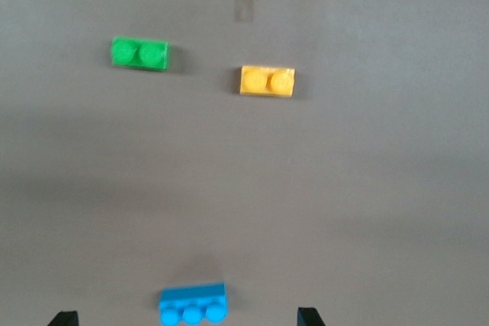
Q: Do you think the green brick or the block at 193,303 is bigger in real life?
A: The block is bigger.
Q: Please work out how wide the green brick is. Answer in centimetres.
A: Around 3.3 cm, I'd say.
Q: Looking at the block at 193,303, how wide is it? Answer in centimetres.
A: Something like 5.7 cm.
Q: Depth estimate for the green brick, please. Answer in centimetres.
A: Roughly 42.2 cm.
